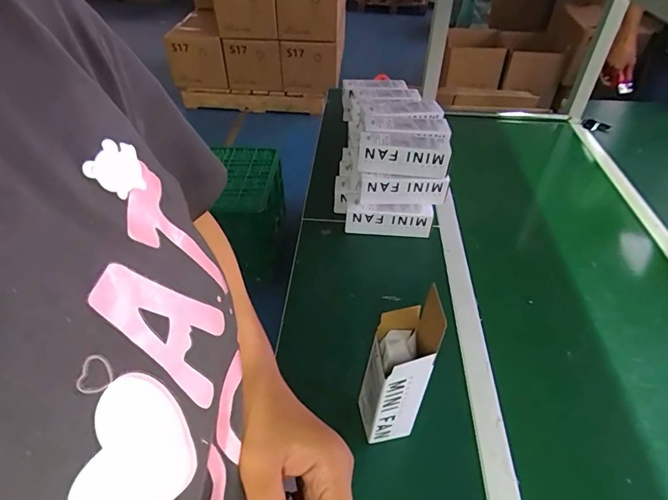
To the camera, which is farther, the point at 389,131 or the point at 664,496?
the point at 389,131

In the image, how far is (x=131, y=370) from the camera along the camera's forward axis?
0.566 ft

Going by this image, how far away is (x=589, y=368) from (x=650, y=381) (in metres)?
0.107

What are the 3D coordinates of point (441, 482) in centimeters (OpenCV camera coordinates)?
(14.4, 31.2, 57.0)

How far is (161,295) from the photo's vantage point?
0.192 m

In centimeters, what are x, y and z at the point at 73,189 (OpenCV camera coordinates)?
(-11.0, -2.6, 17.9)

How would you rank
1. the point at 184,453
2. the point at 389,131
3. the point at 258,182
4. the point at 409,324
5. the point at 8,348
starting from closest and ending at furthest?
the point at 8,348
the point at 184,453
the point at 409,324
the point at 389,131
the point at 258,182

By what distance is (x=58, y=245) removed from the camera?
0.167 metres

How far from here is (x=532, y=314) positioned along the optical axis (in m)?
0.754

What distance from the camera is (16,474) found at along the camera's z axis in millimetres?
137

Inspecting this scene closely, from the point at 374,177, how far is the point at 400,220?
0.343 feet

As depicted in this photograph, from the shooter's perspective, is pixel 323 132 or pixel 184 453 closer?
pixel 184 453

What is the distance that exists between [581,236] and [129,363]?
186.6 cm

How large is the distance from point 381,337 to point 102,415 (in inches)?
14.44

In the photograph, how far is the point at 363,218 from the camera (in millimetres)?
871

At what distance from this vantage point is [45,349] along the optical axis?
15.2 centimetres

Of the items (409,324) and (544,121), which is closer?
(409,324)

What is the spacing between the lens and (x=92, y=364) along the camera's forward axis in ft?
0.536

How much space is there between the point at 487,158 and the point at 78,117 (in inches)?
54.28

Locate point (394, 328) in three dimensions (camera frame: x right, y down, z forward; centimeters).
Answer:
(7.1, 9.1, 49.6)

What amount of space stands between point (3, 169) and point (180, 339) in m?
0.097

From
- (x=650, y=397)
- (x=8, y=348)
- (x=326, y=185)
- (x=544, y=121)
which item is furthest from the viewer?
(x=326, y=185)

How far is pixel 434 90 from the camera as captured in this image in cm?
136.7
